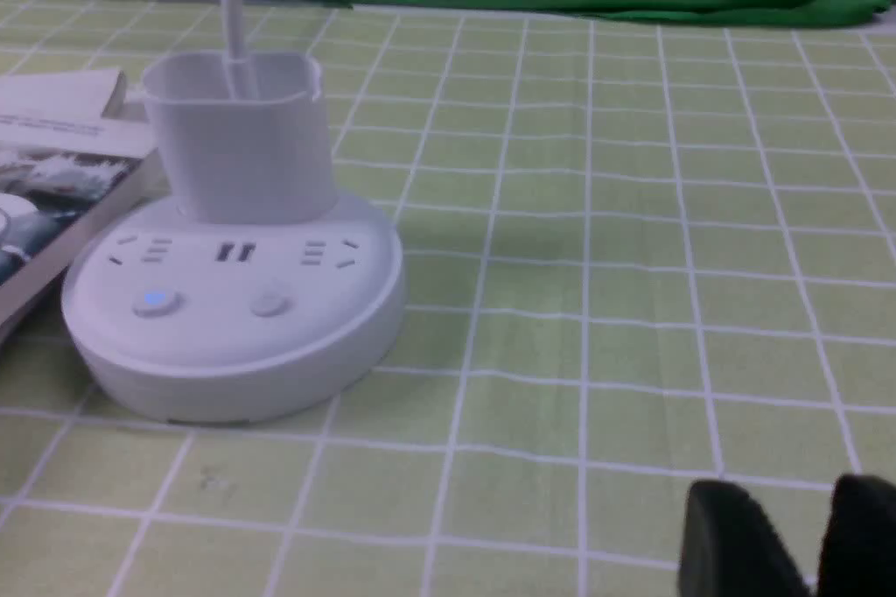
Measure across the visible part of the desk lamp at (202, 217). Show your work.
Physical span ≈ 13.5 cm
Opposite edges: (146, 97), (294, 412)
Span in the image = √((294 − 146)² + (412 − 97)²) = 348 px
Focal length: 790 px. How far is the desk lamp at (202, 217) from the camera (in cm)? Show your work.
Distance from the camera = focal length × physical span / span in the image = 790 × 13.5 / 348 = 30.6 cm
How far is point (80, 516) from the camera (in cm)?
26.2
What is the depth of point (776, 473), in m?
0.288
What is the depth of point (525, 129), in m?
0.471
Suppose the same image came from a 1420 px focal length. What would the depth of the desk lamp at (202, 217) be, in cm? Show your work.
Distance from the camera = focal length × physical span / span in the image = 1420 × 13.5 / 348 = 55.1 cm
